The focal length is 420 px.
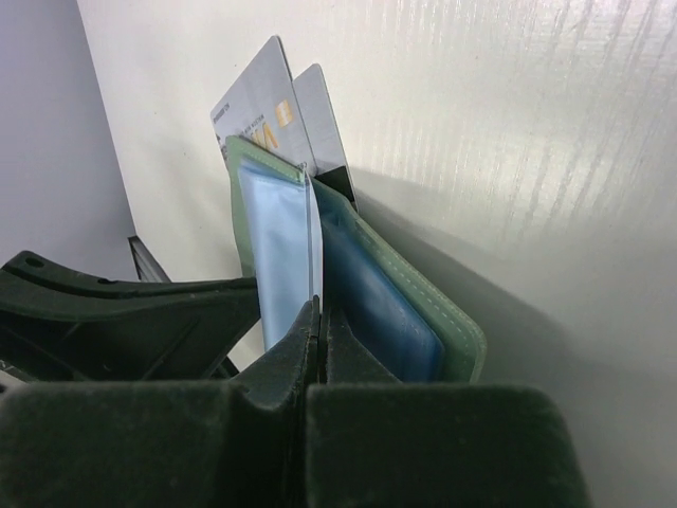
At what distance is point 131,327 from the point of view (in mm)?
194

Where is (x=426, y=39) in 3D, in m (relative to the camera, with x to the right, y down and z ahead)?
(0.021, -0.054, 0.103)

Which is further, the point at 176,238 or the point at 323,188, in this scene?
the point at 176,238

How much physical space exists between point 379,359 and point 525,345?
4.5 cm

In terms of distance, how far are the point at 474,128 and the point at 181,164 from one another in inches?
9.72

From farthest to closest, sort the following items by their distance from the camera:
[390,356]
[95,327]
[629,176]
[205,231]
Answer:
[205,231], [95,327], [390,356], [629,176]

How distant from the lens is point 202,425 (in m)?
0.03

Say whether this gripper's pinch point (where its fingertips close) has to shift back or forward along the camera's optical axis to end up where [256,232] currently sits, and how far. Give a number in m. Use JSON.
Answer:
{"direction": "forward", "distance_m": 0.046}

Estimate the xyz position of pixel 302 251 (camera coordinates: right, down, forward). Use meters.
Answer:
(-0.016, -0.002, 0.170)

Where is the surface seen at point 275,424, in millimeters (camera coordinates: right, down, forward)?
(-7, 18, 45)

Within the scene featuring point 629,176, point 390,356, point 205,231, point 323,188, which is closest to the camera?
point 629,176

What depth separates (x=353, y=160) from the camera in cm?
13.9

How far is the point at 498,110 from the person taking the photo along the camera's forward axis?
0.09 m

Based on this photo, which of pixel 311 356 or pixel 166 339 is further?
pixel 166 339

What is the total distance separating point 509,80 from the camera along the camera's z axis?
8.9cm

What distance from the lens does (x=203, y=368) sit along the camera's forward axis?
0.21 m

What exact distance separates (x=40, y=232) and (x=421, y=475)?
0.64 metres

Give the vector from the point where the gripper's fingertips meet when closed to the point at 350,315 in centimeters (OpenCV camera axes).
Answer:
(0.9, 0.1, -0.5)

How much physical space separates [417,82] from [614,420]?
94mm

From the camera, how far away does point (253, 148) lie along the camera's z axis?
0.611 ft

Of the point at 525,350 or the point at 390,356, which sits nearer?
the point at 525,350

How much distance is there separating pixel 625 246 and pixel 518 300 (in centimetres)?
2.9

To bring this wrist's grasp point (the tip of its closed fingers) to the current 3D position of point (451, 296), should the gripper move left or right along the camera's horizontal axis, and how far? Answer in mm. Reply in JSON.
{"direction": "right", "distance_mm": 38}

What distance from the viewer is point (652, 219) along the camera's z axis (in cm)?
7.5

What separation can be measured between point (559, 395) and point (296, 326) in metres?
0.07

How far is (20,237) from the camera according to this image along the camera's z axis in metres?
0.52

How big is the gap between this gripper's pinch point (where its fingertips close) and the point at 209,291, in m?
0.08
